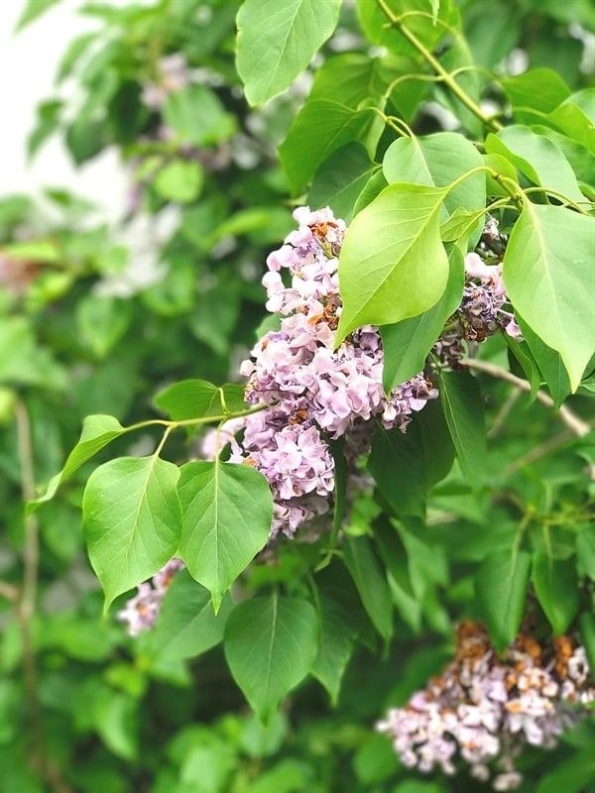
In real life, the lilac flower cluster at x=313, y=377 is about 0.15 meters long.
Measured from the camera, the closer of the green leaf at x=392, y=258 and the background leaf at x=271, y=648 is the green leaf.
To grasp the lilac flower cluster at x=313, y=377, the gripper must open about 0.08 meters.
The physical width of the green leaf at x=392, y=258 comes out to 0.05 meters.
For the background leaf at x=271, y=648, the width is 0.05 meters.
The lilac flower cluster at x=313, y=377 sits 0.67 meters from the camera.
